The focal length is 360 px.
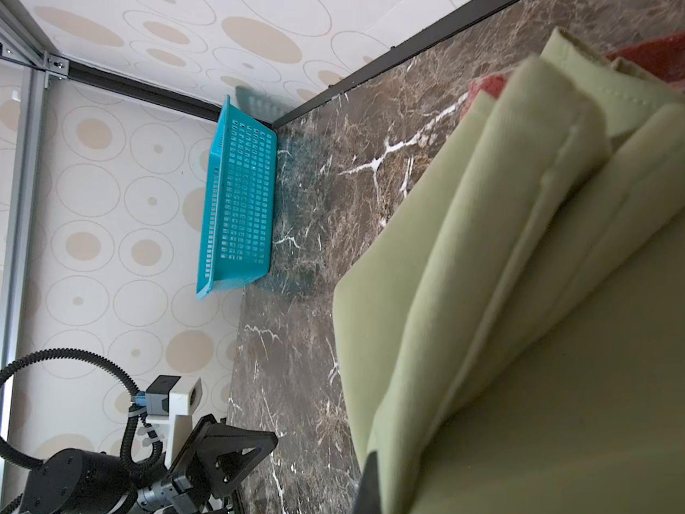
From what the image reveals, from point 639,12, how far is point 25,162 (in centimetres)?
99.0

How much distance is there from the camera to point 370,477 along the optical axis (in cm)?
7.9

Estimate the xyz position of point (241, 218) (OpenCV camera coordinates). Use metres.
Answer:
(-0.177, -0.065, 0.716)

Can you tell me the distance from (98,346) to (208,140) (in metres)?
0.503

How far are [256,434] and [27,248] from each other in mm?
675

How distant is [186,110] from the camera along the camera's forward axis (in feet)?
2.950

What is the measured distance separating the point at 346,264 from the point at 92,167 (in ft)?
2.327

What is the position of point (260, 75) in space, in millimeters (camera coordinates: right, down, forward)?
(-132, -289, 657)

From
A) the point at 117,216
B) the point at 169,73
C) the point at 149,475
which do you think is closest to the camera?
the point at 149,475

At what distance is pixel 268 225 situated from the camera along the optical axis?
748 millimetres

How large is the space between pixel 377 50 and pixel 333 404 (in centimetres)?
39.8

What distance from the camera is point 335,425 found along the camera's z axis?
0.411 meters

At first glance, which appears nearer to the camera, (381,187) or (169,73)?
(381,187)

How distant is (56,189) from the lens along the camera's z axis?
2.814 ft

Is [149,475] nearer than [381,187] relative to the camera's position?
No

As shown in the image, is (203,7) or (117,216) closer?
(203,7)

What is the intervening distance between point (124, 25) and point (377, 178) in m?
0.465

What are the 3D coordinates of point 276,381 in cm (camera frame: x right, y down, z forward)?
(-10.2, 19.3, 62.7)

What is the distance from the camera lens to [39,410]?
0.896 metres

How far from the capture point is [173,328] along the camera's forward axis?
3.204ft

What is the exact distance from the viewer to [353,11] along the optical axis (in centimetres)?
39.1

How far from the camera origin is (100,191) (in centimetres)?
88.5

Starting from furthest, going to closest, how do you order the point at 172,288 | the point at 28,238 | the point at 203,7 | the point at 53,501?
the point at 172,288 → the point at 28,238 → the point at 203,7 → the point at 53,501
